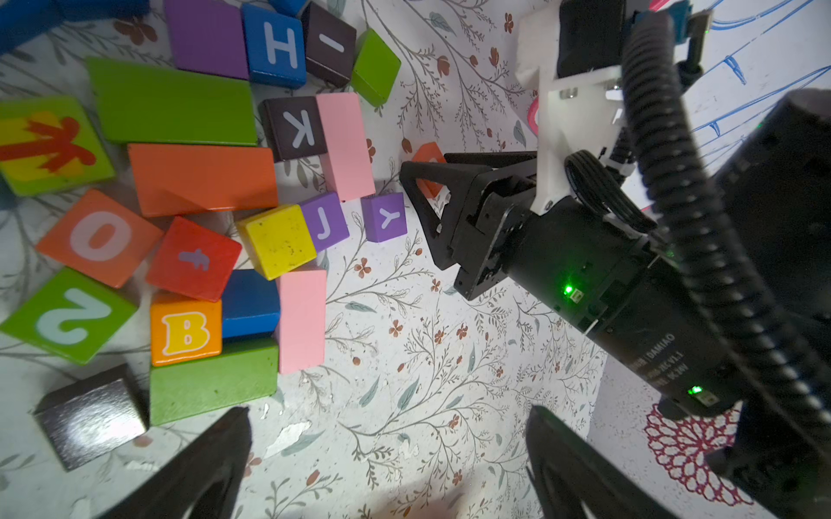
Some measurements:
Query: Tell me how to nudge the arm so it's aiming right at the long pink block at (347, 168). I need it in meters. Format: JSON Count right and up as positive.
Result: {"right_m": -0.031, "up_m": 0.052}
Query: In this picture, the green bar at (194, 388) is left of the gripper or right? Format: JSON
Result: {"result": "left"}
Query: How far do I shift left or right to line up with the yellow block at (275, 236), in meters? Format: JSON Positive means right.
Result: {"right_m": -0.061}
